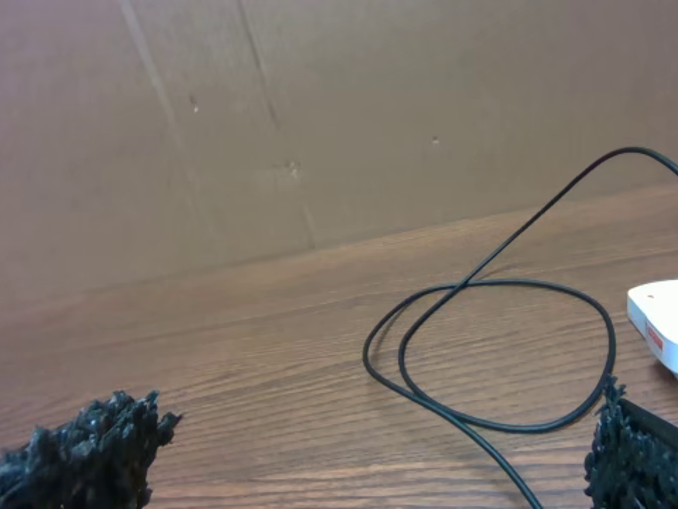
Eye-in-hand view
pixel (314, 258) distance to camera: 637 mm
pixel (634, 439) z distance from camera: 77 mm
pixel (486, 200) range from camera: 600 mm
